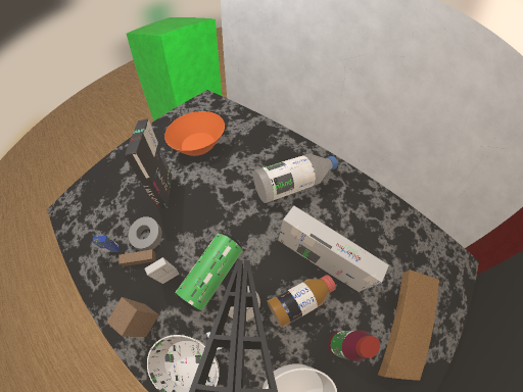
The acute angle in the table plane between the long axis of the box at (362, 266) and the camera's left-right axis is 36 deg.
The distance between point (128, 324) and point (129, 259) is 14.7 cm.
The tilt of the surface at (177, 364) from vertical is 90 deg.
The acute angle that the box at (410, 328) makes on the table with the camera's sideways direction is 67 deg.
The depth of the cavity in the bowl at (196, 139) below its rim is 4.9 cm.
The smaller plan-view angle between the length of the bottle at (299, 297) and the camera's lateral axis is 27 deg.
